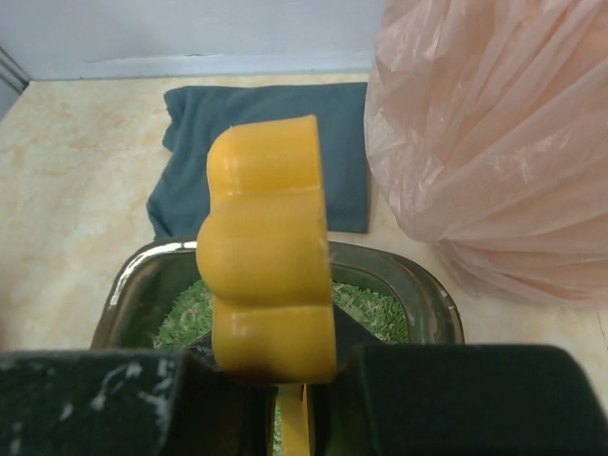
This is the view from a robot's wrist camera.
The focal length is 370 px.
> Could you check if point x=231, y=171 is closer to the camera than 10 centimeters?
yes
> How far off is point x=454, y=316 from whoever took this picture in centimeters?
about 23.8 centimeters
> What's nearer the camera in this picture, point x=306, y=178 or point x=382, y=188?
point x=306, y=178
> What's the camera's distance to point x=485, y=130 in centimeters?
about 13.2 centimeters
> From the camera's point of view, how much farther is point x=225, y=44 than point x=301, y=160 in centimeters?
about 44.9 centimeters
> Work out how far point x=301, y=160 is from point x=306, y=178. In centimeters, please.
about 0.3 centimeters
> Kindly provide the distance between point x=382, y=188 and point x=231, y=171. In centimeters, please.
about 14.3 centimeters
